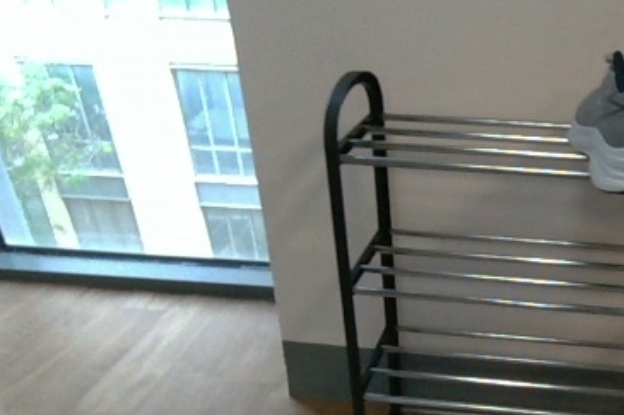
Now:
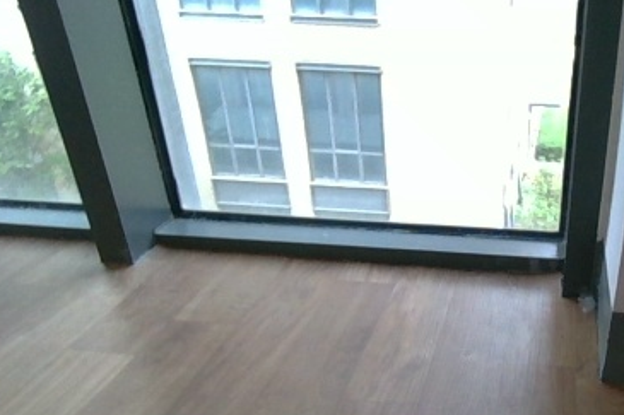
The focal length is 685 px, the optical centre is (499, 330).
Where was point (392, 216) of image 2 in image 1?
hidden
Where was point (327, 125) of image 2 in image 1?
hidden
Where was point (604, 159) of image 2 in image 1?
hidden
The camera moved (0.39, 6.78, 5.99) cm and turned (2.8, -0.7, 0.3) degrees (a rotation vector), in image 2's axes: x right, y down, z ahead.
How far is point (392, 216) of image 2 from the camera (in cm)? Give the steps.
In image 1: hidden, so can't triangulate
Depth by eye ≈ 146.3 cm
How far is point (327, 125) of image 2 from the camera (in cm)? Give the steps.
In image 1: hidden, so can't triangulate
Depth by eye ≈ 138.2 cm
